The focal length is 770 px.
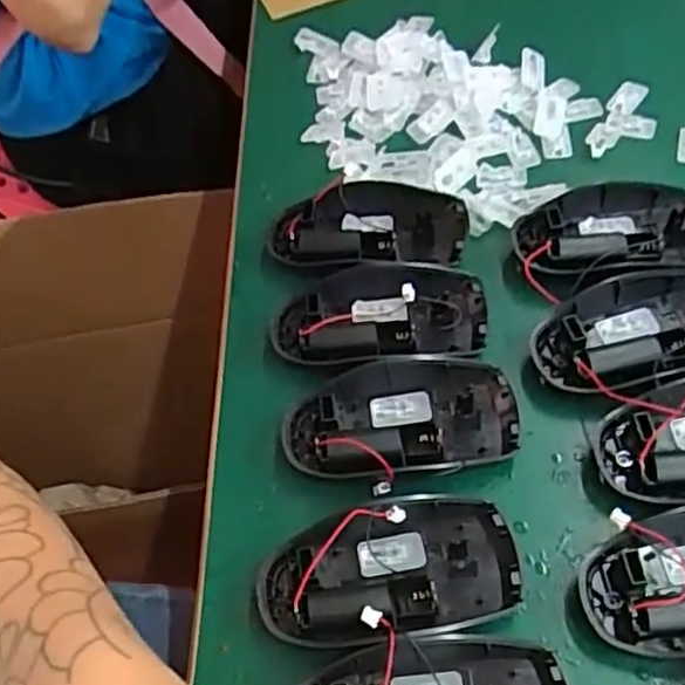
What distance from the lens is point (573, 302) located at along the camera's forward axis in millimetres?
375

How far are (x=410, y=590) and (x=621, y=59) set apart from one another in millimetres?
408

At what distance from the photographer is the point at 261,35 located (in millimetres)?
582

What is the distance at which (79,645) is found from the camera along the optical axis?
8.26 inches

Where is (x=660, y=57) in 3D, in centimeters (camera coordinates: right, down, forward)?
(20.9, -17.8, 53.8)

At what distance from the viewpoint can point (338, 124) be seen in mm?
505

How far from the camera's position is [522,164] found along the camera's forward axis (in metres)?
0.465

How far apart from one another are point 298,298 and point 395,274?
0.167 feet

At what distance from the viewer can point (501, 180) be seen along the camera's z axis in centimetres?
45.3

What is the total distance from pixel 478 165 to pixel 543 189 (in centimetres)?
4.1

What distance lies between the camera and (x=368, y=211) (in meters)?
0.443

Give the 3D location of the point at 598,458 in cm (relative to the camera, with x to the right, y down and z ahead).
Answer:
(11.3, 5.3, 33.2)

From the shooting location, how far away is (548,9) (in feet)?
1.889

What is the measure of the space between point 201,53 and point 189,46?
16mm

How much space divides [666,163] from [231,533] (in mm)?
320

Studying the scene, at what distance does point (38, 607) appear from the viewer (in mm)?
230

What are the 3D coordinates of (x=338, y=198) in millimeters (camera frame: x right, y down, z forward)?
(-1, -74, 446)

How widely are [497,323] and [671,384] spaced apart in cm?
8.8

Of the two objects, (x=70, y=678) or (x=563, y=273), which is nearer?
(x=70, y=678)
